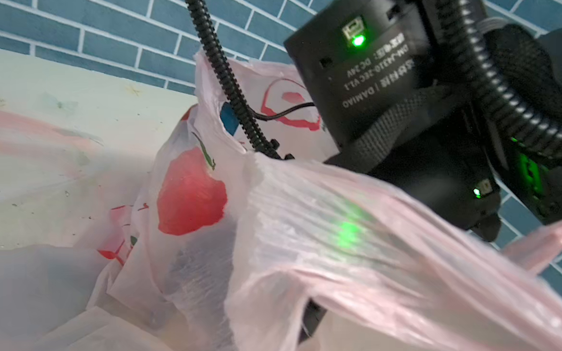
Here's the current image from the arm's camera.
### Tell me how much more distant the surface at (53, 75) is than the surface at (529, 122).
I'd say 35.8 cm.

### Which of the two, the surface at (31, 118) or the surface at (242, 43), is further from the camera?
That's the surface at (242, 43).

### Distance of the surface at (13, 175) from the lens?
About 30.2 cm.

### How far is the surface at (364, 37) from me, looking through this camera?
Around 11.6 cm.

